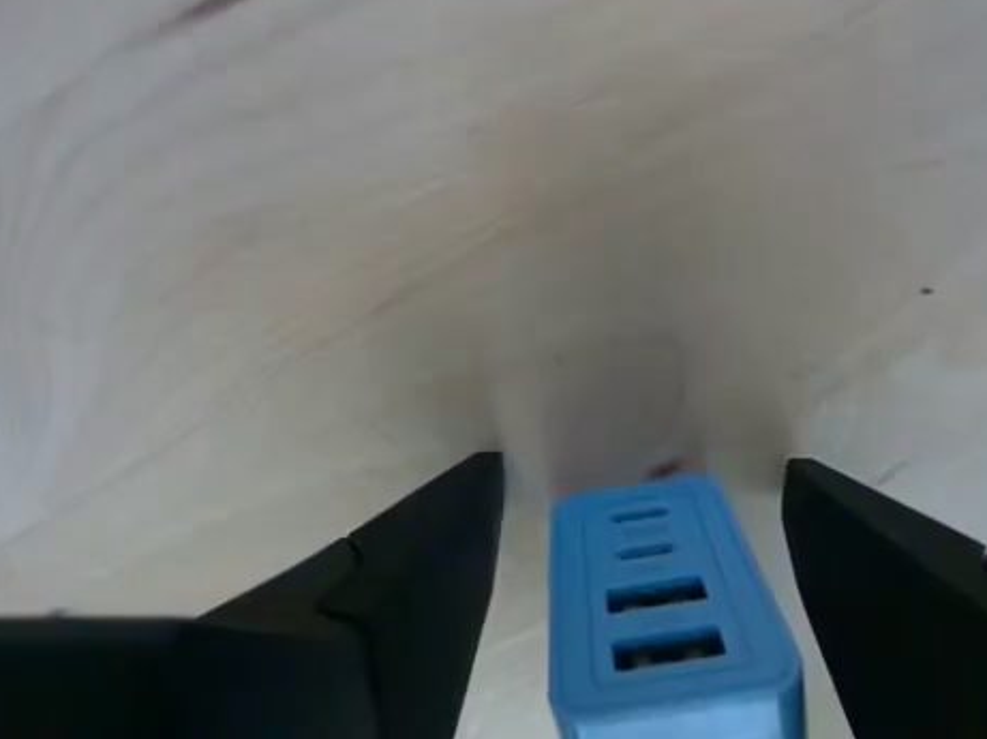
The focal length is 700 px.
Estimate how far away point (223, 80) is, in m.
0.089
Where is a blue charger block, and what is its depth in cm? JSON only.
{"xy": [677, 667], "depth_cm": 6.8}
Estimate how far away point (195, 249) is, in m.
0.096
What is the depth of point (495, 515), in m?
0.100
